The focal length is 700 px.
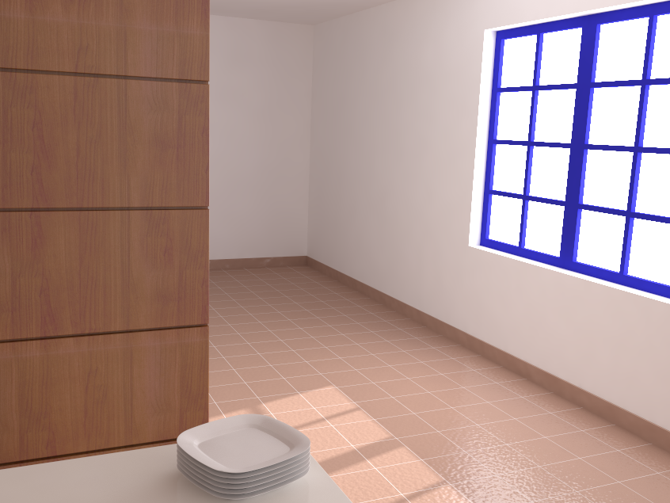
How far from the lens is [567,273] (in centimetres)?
399

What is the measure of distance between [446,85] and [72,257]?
3504 mm

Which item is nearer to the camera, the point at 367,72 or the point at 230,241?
the point at 367,72

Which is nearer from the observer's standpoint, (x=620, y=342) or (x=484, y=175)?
(x=620, y=342)

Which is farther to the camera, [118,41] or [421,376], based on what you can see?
[421,376]

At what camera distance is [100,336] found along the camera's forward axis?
225 cm

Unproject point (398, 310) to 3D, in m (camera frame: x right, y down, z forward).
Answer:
(0.53, 0.49, 5.78)

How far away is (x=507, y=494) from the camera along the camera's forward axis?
291 centimetres

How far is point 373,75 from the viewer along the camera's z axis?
6072 mm

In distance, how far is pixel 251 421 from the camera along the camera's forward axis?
147cm

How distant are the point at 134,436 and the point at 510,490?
158 cm

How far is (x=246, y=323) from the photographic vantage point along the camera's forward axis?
209 inches

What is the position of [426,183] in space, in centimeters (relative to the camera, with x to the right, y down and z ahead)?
(69, -52, 534)

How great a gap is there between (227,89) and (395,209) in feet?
7.68

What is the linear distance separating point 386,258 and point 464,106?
1603 millimetres

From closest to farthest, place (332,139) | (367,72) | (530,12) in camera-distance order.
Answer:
(530,12) < (367,72) < (332,139)

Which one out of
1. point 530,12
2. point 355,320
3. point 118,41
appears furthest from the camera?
point 355,320

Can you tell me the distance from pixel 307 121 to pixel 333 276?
66.3 inches

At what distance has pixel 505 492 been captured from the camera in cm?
293

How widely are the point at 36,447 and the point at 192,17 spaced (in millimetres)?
1440

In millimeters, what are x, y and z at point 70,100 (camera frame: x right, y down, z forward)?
(-782, -448, 2095)

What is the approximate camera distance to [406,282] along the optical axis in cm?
566

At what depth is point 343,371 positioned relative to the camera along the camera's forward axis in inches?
171
